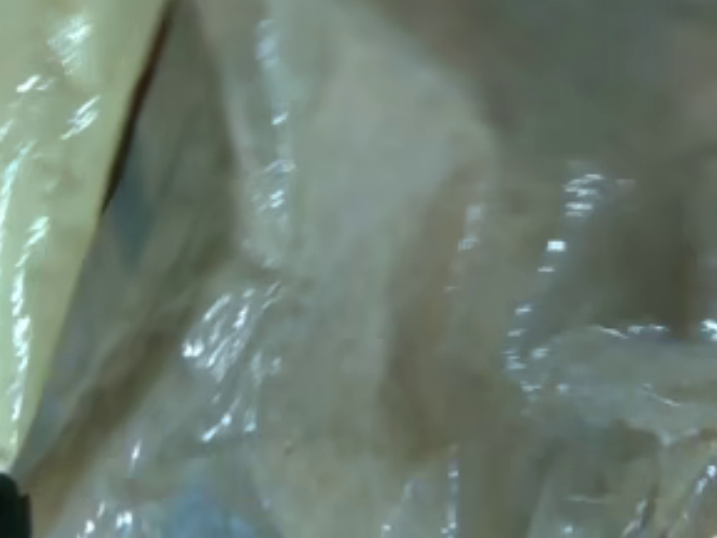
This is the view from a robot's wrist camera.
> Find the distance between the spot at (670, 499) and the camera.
about 5.1 inches
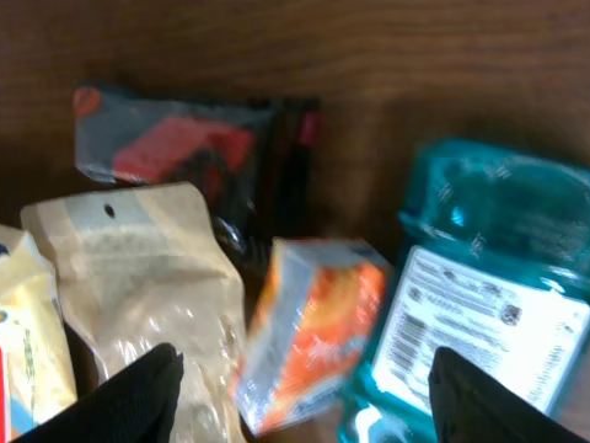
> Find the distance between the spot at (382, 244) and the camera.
about 7.0 inches
